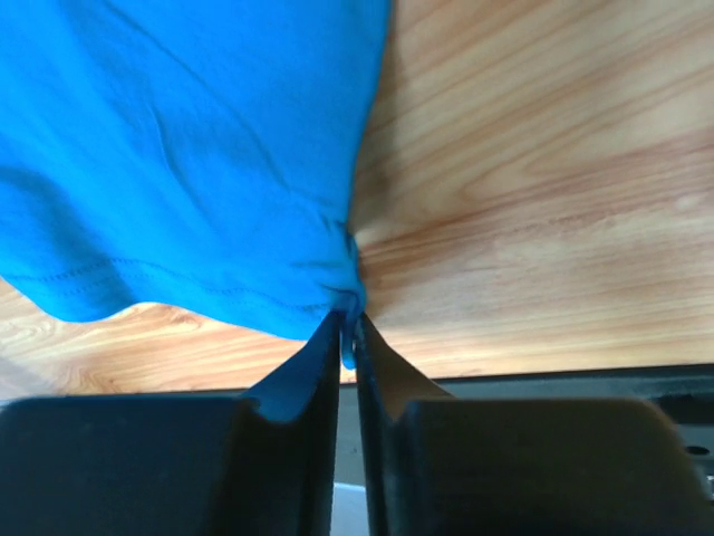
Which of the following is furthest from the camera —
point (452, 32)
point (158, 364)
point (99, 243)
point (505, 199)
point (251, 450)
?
point (158, 364)

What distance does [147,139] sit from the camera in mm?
106

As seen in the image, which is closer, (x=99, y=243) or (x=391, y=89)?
(x=391, y=89)

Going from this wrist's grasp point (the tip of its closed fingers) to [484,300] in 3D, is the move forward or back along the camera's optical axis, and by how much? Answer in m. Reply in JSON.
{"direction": "back", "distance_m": 0.029}

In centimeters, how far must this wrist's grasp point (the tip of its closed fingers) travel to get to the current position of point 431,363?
3.3

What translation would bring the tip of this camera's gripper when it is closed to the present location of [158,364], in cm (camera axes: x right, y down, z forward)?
(-11.1, 3.7, 10.1)

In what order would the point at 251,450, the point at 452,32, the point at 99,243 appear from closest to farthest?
the point at 251,450, the point at 452,32, the point at 99,243

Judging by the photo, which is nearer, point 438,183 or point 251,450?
point 251,450

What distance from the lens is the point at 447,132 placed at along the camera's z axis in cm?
8.6

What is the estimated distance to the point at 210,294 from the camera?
150 mm

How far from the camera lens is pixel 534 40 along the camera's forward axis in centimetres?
6.9

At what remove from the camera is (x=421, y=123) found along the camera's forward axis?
3.40 inches

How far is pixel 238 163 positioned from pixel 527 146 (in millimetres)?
64

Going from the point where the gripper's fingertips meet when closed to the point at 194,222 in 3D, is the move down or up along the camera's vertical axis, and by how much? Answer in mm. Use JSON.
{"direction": "up", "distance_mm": 33}

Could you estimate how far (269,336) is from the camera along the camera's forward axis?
0.583 feet

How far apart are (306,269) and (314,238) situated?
1.3cm

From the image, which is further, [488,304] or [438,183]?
[488,304]

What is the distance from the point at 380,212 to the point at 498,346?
0.060 meters

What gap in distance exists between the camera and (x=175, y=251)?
0.450ft

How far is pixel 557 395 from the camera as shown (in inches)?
5.50

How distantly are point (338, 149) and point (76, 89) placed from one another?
6.6 cm

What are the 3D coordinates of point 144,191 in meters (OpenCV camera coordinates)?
(-0.058, -0.021, 0.121)

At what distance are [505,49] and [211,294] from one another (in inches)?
4.63

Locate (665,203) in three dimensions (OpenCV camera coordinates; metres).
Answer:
(0.061, -0.012, 0.083)

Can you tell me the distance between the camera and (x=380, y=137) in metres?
0.092

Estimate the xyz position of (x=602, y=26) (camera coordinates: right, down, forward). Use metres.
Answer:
(0.038, -0.036, 0.065)

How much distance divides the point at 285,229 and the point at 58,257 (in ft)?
0.287
